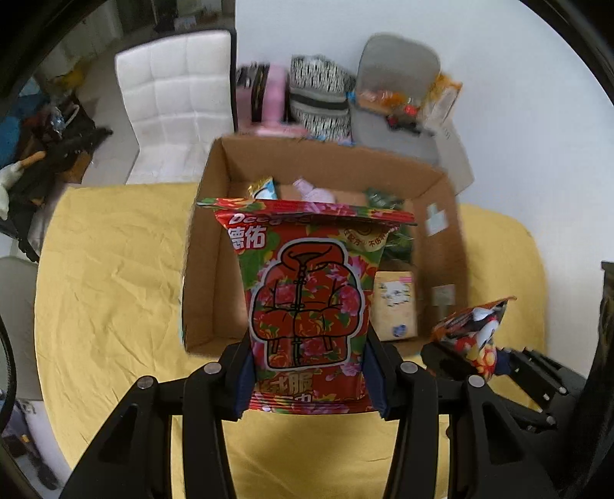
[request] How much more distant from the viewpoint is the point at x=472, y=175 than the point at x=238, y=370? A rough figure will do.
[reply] 602 mm
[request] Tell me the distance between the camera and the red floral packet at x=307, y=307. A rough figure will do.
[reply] 92 mm
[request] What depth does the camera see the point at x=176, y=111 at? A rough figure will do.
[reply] 538 mm
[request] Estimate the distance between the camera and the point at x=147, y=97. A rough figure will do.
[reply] 461 mm
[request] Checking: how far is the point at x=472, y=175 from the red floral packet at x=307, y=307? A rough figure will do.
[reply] 907 mm
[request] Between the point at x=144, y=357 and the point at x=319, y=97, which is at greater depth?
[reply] The point at x=319, y=97
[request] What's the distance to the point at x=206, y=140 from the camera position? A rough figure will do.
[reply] 660 mm
